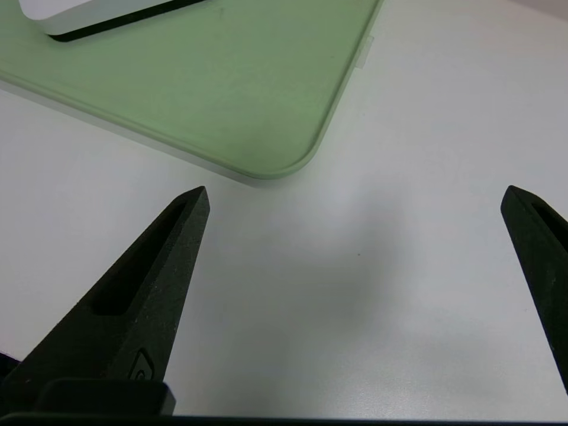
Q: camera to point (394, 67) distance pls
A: 270 mm
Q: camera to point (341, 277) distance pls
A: 224 mm
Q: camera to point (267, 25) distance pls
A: 282 mm
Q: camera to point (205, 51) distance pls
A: 276 mm
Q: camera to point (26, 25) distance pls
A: 287 mm
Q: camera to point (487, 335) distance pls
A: 210 mm
